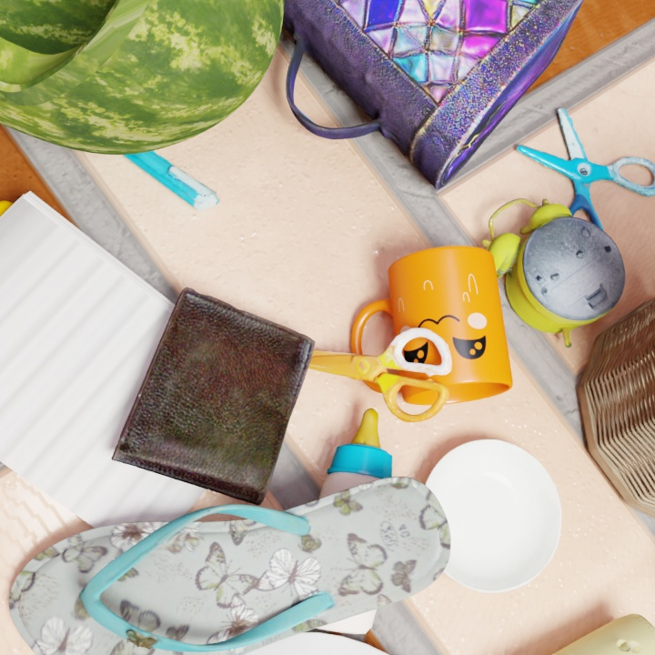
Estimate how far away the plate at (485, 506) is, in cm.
58.8
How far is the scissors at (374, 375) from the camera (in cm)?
56.5
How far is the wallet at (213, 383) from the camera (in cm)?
54.9
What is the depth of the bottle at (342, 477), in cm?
55.3
